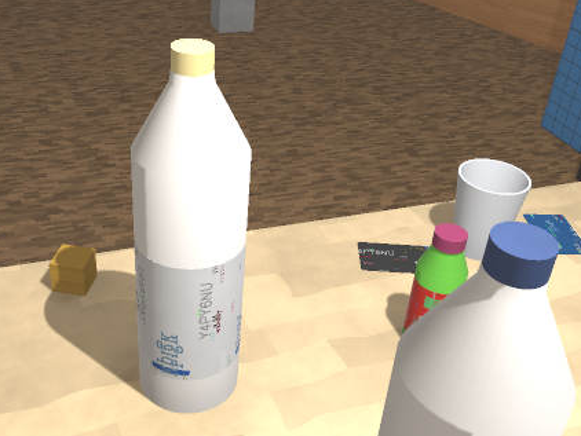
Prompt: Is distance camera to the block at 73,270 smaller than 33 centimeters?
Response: no

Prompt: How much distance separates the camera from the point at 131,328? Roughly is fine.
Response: approximately 71 centimeters

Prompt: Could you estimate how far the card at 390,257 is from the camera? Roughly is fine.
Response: approximately 84 centimeters

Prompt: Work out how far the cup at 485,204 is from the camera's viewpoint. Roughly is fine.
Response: approximately 81 centimeters

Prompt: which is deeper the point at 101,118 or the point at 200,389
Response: the point at 101,118

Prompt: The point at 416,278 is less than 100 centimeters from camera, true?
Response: yes

